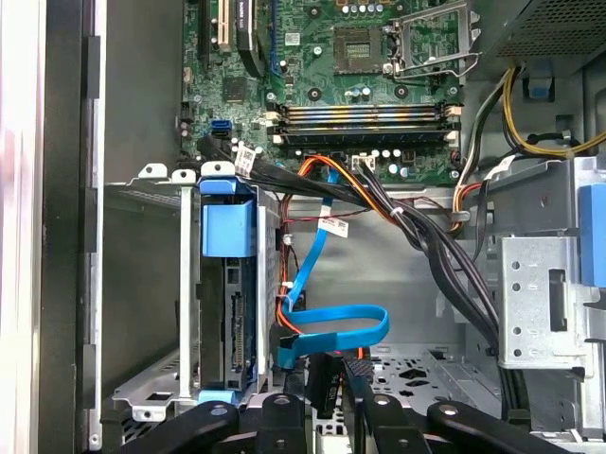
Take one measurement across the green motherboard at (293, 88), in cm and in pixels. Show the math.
Actual size ~ 24.4 cm
Endpoints: (183, 85), (461, 93)
Size in the image = sqrt((461 - 183)**2 + (93 - 85)**2) = 278 px
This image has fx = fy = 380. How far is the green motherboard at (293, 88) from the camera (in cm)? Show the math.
Depth = focal length * actual size / size in the image = 380 * 24.4 / 278 = 33.4 cm
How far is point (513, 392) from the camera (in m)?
0.189
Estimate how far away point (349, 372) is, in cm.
13.5
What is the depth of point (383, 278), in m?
0.337
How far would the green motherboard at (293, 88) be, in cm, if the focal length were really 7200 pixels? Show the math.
Depth = focal length * actual size / size in the image = 7200 * 24.4 / 278 = 631.9 cm
